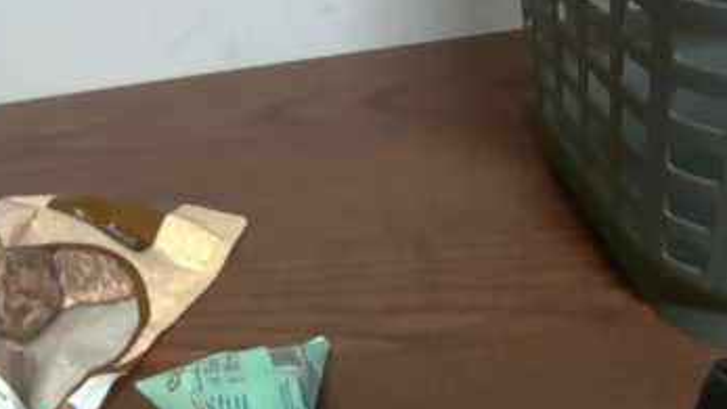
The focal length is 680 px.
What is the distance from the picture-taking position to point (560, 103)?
1.251 ft

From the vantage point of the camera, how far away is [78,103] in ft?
1.922

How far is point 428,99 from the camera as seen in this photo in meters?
0.532

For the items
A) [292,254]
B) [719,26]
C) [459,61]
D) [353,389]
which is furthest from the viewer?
[459,61]

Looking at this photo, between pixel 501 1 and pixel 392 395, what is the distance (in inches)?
16.31

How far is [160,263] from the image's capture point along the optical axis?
1.236 ft

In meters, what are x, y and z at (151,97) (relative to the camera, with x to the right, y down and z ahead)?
(-0.188, -0.095, 0.584)

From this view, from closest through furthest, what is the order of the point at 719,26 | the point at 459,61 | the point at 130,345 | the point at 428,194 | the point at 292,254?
the point at 719,26
the point at 130,345
the point at 292,254
the point at 428,194
the point at 459,61

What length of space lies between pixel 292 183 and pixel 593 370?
219 millimetres

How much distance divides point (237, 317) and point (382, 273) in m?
0.080

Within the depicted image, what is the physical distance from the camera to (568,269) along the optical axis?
1.195 feet

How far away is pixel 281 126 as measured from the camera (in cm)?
51.8

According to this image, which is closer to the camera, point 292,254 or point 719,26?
point 719,26

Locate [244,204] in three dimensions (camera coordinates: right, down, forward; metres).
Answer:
(-0.078, 0.000, 0.436)

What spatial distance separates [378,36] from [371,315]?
0.337m

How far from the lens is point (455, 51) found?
1.971 ft

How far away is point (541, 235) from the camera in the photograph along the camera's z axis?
388 millimetres

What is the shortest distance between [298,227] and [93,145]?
215mm

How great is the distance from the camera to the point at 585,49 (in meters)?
0.320

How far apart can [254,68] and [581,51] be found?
35.5cm

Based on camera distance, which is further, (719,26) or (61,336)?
(61,336)

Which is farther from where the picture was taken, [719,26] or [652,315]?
[652,315]

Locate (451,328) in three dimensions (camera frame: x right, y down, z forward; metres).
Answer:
(0.041, 0.059, 0.336)
